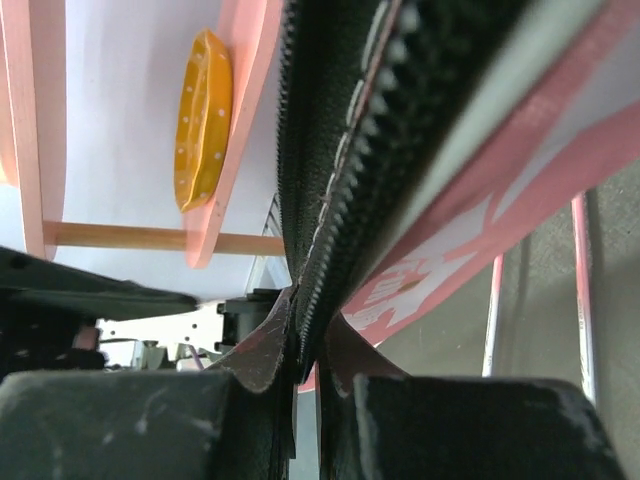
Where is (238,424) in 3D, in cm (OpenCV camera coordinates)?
(-0.7, 1.6, 3.4)

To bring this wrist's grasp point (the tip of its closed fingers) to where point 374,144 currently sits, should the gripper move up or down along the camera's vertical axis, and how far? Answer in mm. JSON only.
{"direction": "up", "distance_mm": 33}

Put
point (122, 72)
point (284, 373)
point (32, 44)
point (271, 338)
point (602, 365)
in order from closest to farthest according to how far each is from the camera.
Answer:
point (284, 373) < point (271, 338) < point (602, 365) < point (32, 44) < point (122, 72)

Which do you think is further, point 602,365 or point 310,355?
point 602,365

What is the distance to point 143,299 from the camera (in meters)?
0.181

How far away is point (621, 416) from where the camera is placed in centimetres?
24.2

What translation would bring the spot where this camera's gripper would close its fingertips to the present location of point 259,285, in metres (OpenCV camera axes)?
(-0.124, 0.069, 0.681)

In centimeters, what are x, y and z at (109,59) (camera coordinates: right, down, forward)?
(-30.2, -26.4, 55.6)

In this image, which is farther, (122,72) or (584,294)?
(122,72)

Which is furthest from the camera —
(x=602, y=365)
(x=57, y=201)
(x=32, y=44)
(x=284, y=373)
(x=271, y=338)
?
(x=57, y=201)

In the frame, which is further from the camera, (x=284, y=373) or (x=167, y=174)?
(x=167, y=174)

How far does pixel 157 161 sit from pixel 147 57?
166mm

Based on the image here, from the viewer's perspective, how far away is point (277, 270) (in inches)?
29.23

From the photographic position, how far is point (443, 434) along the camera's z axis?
0.104 feet

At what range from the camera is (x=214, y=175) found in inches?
15.09

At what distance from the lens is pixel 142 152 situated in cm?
64.8

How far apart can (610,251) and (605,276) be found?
0.017 metres

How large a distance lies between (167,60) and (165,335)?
402mm

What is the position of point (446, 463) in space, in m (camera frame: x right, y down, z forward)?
(0.010, 0.017, 0.030)

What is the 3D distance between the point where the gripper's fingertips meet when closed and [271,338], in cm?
5.4

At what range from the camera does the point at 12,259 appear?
0.178 meters

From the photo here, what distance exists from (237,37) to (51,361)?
0.309 meters

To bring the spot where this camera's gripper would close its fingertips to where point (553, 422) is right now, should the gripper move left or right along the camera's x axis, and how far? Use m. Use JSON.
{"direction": "right", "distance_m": 0.023}

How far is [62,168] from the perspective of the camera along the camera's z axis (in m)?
0.463

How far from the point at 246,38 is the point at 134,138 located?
1.226 feet

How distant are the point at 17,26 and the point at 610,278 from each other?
428 millimetres

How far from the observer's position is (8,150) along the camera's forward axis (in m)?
0.332
